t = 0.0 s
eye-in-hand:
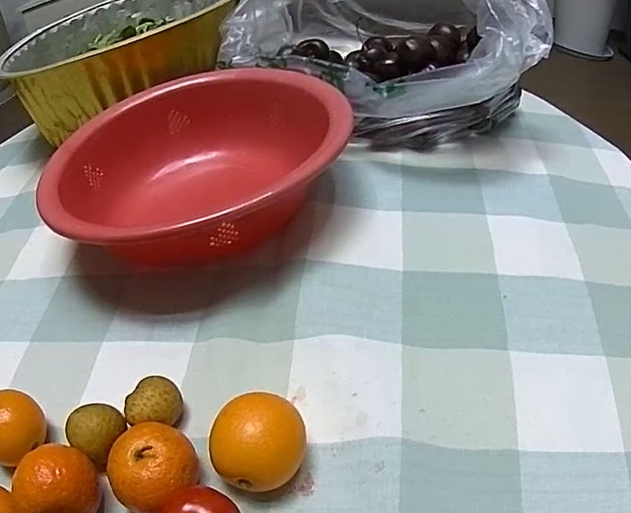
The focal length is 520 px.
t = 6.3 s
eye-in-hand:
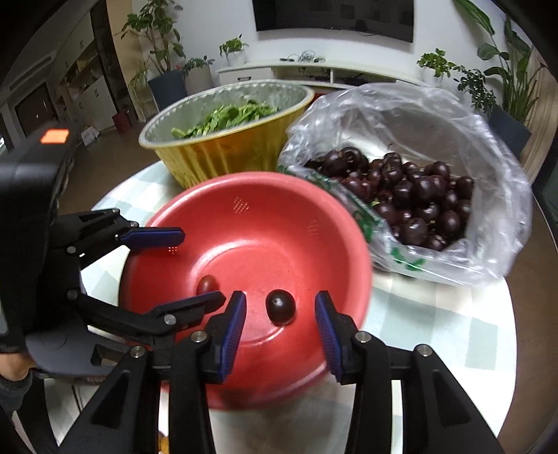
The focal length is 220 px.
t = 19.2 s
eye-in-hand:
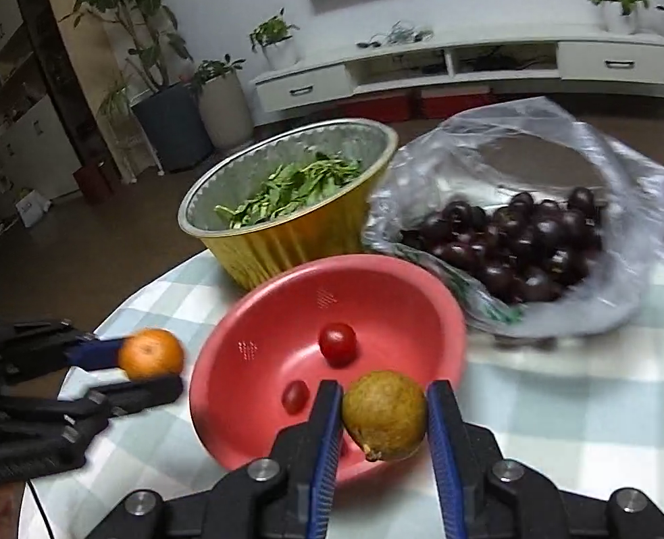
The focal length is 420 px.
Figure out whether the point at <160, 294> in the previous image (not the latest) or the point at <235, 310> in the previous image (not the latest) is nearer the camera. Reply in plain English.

The point at <235, 310> in the previous image (not the latest) is closest.

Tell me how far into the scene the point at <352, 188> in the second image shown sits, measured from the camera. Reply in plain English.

Depth: 8.1 in.

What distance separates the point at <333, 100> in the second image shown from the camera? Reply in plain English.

7.1 in, roughly.

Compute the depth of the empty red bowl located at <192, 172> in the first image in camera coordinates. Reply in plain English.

Depth: 14.5 in.

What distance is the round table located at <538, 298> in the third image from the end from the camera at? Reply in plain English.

10.1 in or so.

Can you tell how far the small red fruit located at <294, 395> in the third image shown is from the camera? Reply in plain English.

The small red fruit located at <294, 395> in the third image shown sits about 11.8 in away.

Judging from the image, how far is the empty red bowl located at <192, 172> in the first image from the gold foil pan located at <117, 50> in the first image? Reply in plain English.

It comes to 4.5 in.

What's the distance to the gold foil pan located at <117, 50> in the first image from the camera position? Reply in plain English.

About 13.7 in.

